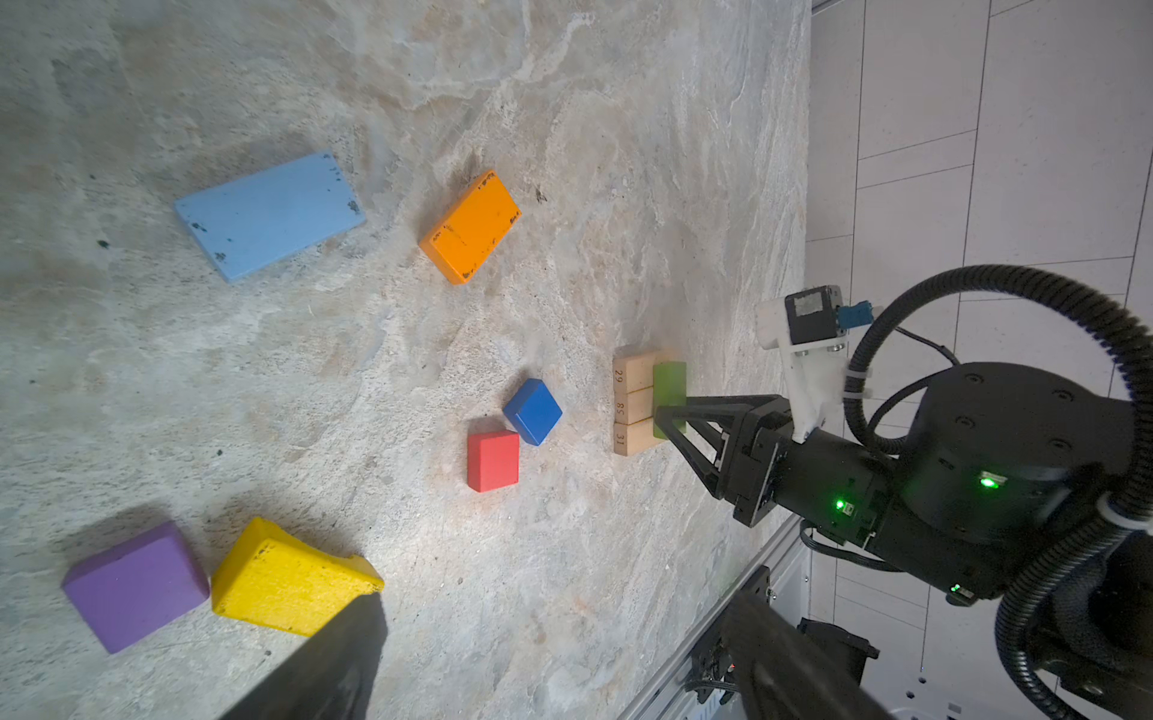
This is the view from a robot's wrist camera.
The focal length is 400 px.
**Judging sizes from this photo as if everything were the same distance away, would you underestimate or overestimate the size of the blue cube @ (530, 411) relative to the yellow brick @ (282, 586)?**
underestimate

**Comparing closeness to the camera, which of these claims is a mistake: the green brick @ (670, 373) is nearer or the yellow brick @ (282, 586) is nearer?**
the green brick is nearer

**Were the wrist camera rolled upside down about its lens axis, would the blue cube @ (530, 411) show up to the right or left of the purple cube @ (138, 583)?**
left

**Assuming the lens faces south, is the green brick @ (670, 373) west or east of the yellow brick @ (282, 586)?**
west

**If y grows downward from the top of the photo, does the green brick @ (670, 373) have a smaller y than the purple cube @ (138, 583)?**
yes

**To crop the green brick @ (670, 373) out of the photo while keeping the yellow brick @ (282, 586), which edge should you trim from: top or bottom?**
top

